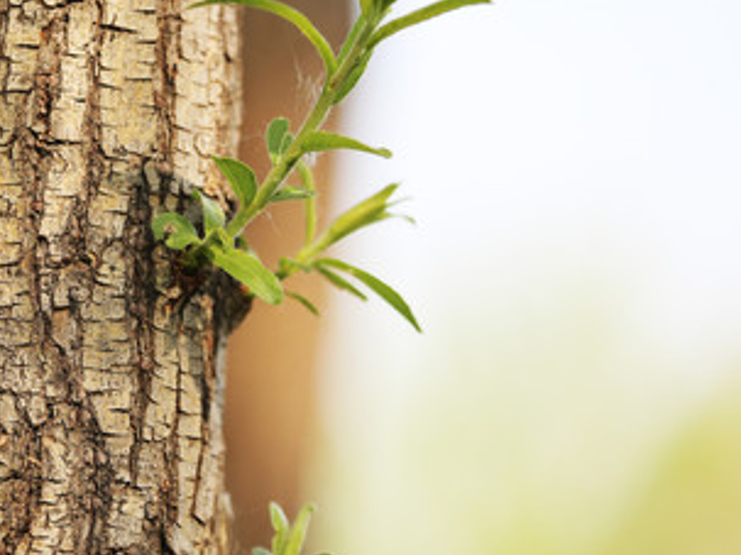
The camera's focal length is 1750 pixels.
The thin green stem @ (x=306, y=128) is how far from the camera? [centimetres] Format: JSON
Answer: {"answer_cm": 51.4}
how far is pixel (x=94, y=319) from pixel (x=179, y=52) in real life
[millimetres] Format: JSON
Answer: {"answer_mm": 90}
